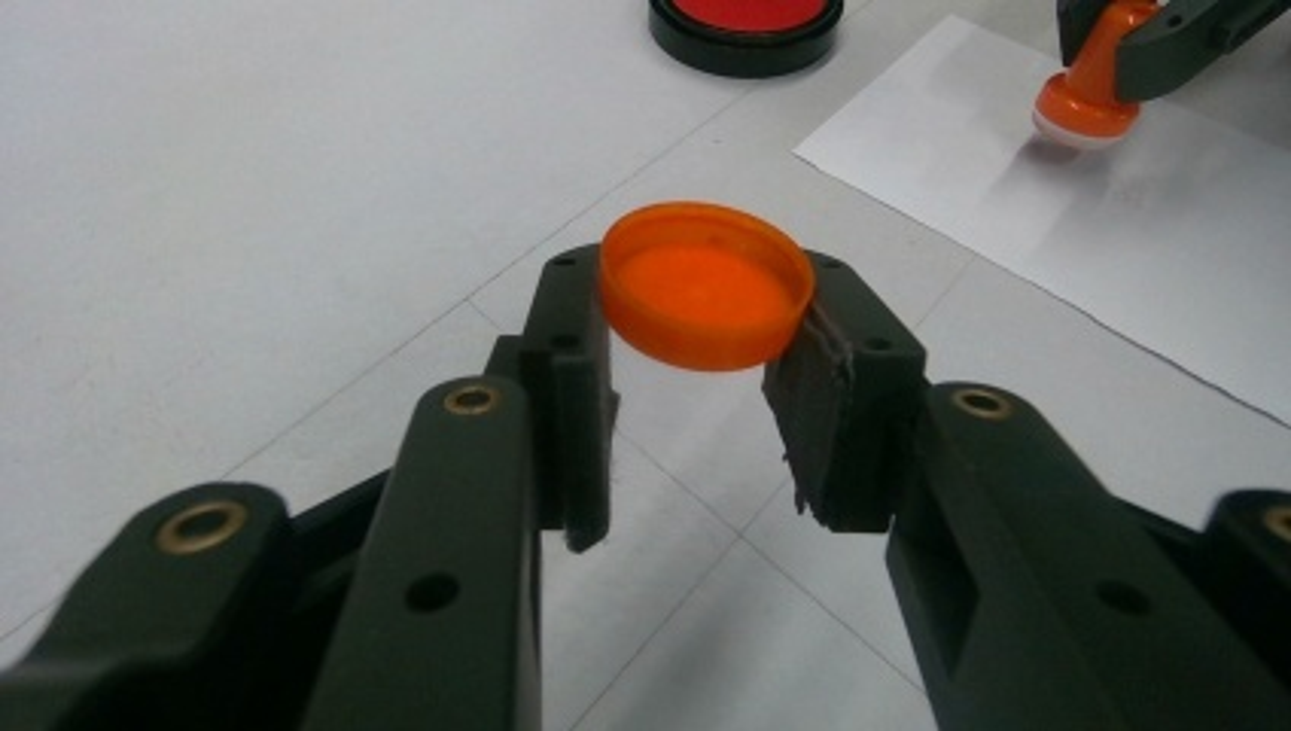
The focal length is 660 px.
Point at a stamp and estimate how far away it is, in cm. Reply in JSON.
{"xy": [1085, 92], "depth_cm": 18.0}
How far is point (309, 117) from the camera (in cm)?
21.0
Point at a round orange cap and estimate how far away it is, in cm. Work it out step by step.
Pixel: (701, 290)
Edges: (601, 286), (814, 286)
Apparent span = 814 - 601 = 213 px
True span ~ 3.1 cm
Distance = focal length * true span / apparent span = 660 * 3.1 / 213 = 9.6 cm
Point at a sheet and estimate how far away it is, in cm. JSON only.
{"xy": [1131, 248], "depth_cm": 18.4}
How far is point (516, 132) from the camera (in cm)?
20.7
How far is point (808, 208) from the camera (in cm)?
19.1
